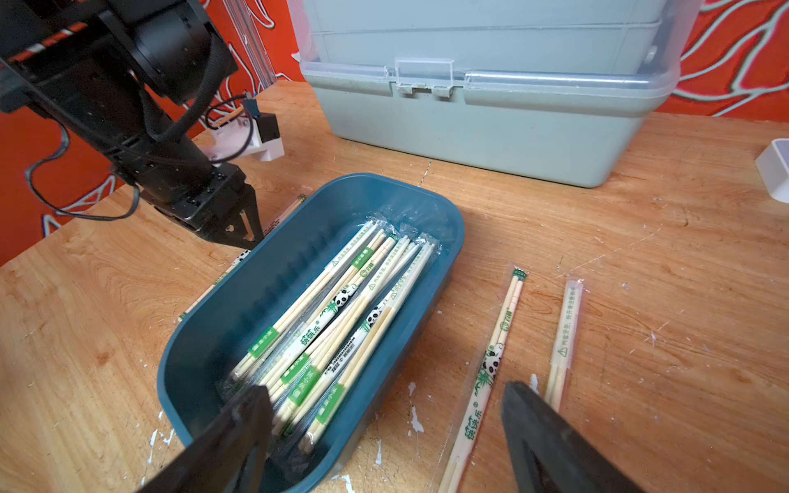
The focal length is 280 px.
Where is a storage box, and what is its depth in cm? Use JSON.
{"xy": [522, 88], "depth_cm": 26.4}
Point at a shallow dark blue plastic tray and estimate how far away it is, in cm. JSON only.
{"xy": [256, 293], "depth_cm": 27.1}
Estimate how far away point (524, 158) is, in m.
0.32
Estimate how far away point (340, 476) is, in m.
0.20
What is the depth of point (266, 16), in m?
0.69
